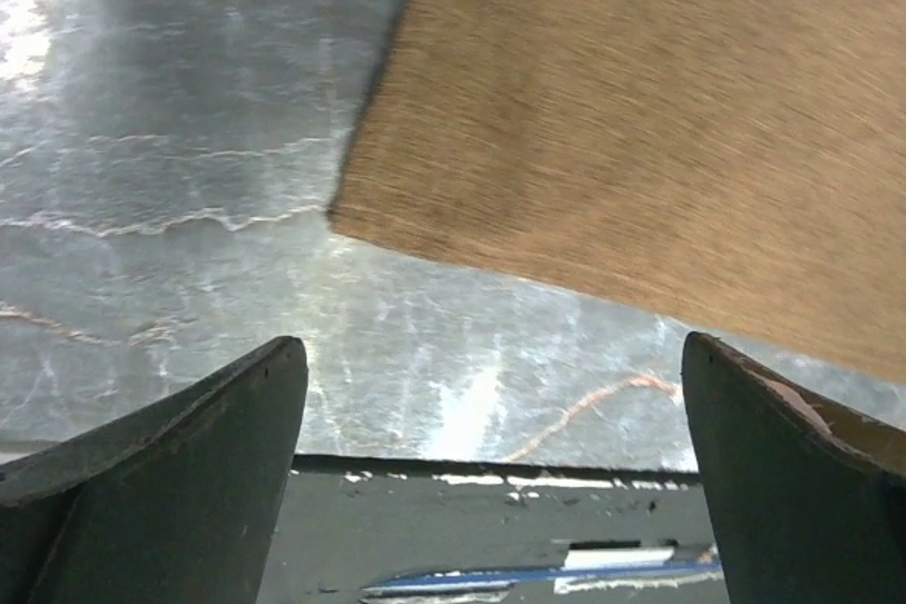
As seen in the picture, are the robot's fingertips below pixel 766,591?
No.
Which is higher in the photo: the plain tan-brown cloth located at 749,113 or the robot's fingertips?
The plain tan-brown cloth located at 749,113 is higher in the photo.
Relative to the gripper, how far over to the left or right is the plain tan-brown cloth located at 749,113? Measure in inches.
3.1 inches to the right, more or less.
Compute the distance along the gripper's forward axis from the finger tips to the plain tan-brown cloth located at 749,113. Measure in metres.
Something like 0.083 metres.
